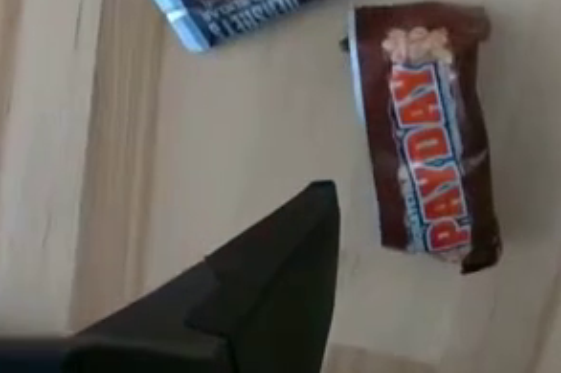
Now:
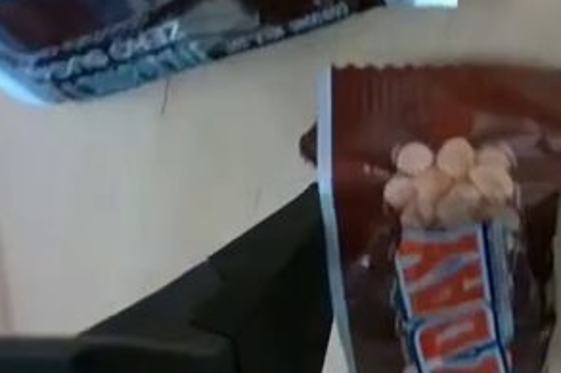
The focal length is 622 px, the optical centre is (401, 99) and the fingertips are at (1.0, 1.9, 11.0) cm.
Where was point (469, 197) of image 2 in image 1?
[425, 46]
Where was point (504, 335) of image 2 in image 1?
[457, 151]
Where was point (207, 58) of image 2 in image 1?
[297, 2]
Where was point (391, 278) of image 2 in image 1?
[388, 98]
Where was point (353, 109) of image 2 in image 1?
[365, 22]
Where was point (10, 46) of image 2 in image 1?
out of view
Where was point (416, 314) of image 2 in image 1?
[403, 124]
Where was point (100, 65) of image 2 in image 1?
[244, 6]
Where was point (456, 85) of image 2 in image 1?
[418, 6]
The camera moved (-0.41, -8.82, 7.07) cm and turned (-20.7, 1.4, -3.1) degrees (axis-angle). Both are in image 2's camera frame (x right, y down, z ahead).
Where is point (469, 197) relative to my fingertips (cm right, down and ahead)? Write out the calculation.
Match in image 1: (425, 46)
Lens distortion: small
Corrected for the turn = (425, 46) rotated by (20.7, -1.4, 3.1) degrees = (421, -197)
Shift in y = -197 - 197 = -394 px
Pixels from centre = -197 - 99 = -296 px
Depth = (focal length × move down - pixels from centre × move ahead) / shift = (622 × (-8.82) - (-296) × 7.07) / (-394) = (-5486.04 - (-2092.72)) / (-394) = -3393.32 / (-394) = 8.6 cm
Right of the camera = (x - centre x) × depth / focal length = (469 - 401) × 8.6 / 622 = 0.9 cm
Down from the camera = (y - centre y) × depth / focal length = (197 - 99) × 8.6 / 622 = 1.4 cm
Offset = (right, down, depth) - fingertips = (0.9, 1.4, 8.6) - (1.0, 1.9, 11.0) = (-0.1, -0.5, -2.4) cm
Between the fingers? maybe
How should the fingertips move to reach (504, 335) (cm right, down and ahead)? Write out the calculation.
Match in image 1: (457, 151)
Lens distortion: small
Corrected for the turn = (457, 151) rotated by (20.7, -1.4, 3.1) degrees = (447, -75)
Shift in y = -75 - 335 = -410 px
Pixels from centre = -75 - 99 = -174 px
Depth = (focal length × move down - pixels from centre × move ahead) / shift = (622 × (-8.82) - (-174) × 7.07) / (-410) = (-5486.04 - (-1230.18)) / (-410) = -4255.86 / (-410) = 10.4 cm
Right of the camera = (x - centre x) × depth / focal length = (504 - 401) × 10.4 / 622 = 1.7 cm
Down from the camera = (y - centre y) × depth / focal length = (335 - 99) × 10.4 / 622 = 3.9 cm
Offset = (right, down, depth) - fingertips = (1.7, 3.9, 10.4) - (1.0, 1.9, 11.0) = (0.7, 2.0, -0.6) cm
Between the fingers? maybe
